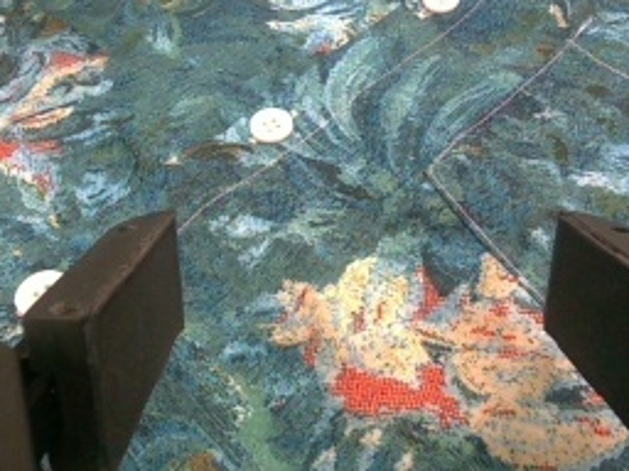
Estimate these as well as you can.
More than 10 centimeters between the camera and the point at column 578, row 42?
yes
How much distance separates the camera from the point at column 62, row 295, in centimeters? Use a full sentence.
The point at column 62, row 295 lies at roughly 6.8 centimeters from the camera.
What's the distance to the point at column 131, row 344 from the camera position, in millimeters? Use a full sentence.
The estimated depth of the point at column 131, row 344 from the camera is 74 millimeters.
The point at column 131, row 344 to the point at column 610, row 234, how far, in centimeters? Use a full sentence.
The actual distance between the point at column 131, row 344 and the point at column 610, row 234 is close to 7.2 centimeters.
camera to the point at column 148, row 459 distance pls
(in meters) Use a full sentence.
From the viewpoint of this photo, the point at column 148, row 459 is 0.112 meters away.
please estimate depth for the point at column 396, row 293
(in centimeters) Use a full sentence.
The point at column 396, row 293 appears at a camera distance of 12.5 centimeters.
